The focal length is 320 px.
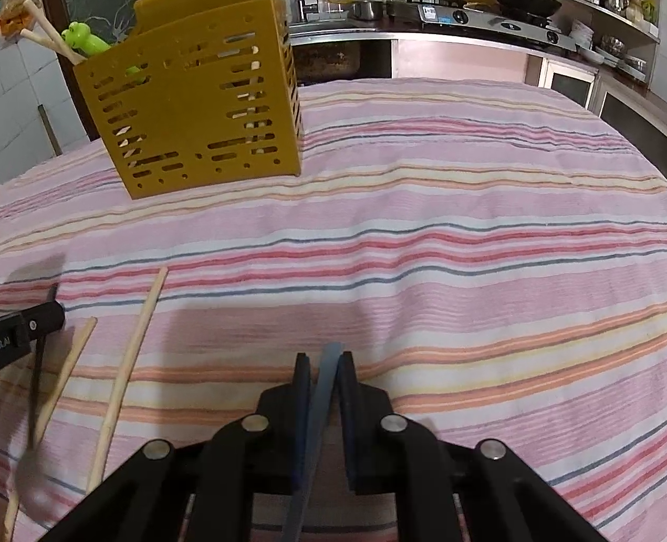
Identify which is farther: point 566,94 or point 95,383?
point 566,94

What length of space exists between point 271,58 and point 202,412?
195 millimetres

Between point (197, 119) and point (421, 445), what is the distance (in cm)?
22.2

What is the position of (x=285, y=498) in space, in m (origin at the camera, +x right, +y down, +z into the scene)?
(-0.016, 0.081, 0.094)

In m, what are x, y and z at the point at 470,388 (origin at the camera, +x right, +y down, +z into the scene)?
(0.055, 0.047, 0.116)

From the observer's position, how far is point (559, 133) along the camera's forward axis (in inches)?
10.04

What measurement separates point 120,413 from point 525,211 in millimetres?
253

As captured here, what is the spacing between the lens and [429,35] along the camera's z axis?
740 millimetres

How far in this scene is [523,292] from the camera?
142 millimetres

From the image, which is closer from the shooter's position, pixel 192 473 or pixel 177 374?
pixel 192 473

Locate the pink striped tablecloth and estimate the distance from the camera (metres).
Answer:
(478, 247), 0.163 metres

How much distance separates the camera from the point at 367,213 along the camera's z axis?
18.5 centimetres

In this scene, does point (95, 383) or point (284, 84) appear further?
point (284, 84)

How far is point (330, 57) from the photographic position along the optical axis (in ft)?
2.792

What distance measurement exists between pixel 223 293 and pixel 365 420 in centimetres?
10.4

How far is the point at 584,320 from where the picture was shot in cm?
12.6

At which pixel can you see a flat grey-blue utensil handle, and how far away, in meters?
(315, 436), 0.106 meters

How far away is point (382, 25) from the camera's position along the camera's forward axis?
83.4 centimetres

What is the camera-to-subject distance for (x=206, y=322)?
0.478ft
